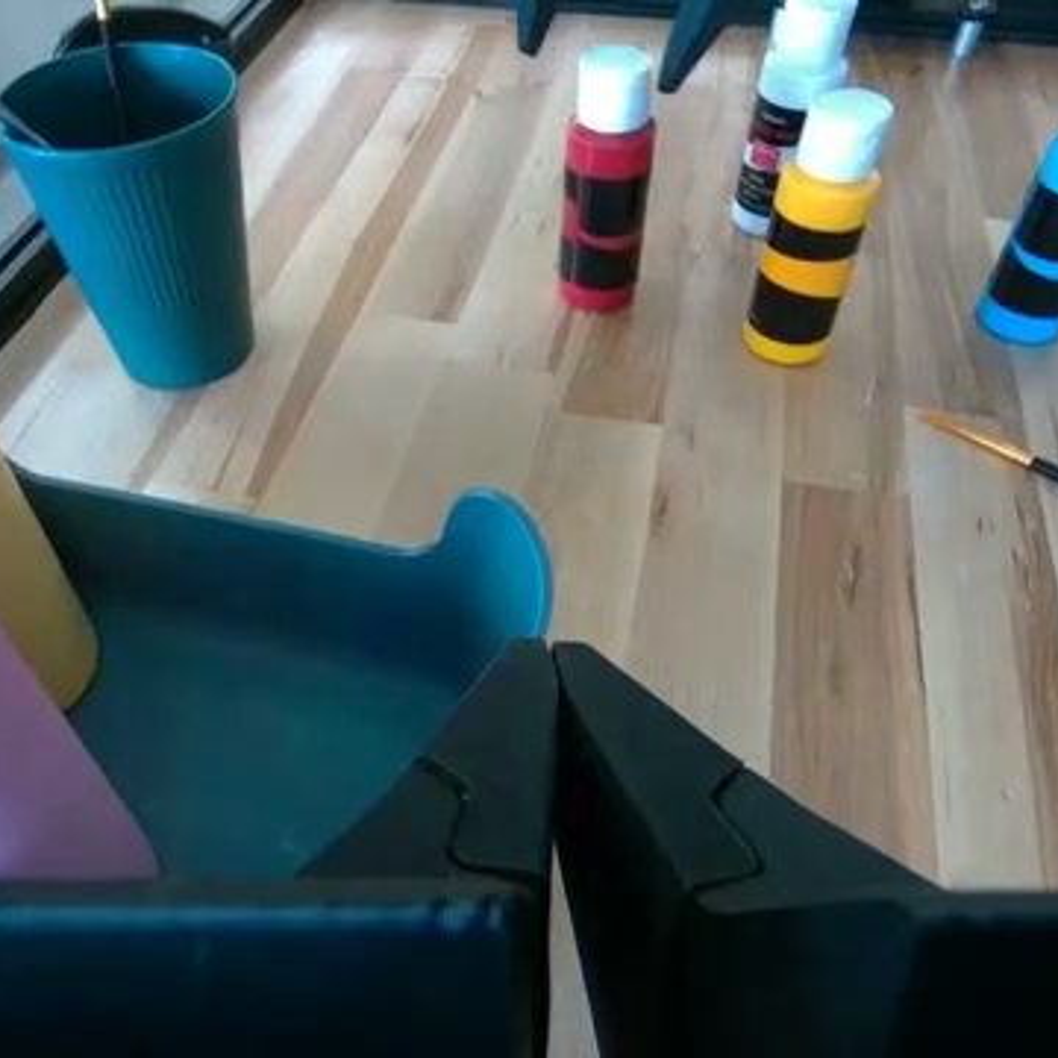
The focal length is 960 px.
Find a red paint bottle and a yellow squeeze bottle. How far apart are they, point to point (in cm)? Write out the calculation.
Red paint bottle: at (612, 130), depth ≈ 34.8 cm
Yellow squeeze bottle: at (827, 180), depth ≈ 32.2 cm
Difference in the image plane ≈ 7.4 cm
Depth difference = 34.8 - 32.2 = 2.6 cm
Straight-line distance = sqrt(difference in the image plane^2 + depth difference^2) = sqrt(7.4^2 + 2.6^2) = 7.8 cm
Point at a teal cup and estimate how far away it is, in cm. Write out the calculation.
Position in the image: (136, 201)
Opposite edges: (44, 224), (241, 210)
Span in pixels = sqrt((241 - 44)^2 + (224 - 210)^2) = 197 px
Physical span ≈ 6.6 cm
Distance from the camera = focal length * physical span / span in pixels = 960 * 6.6 / 197 = 32.2 cm
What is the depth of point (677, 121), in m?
0.513
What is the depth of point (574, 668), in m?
0.096
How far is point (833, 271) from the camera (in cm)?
34.5
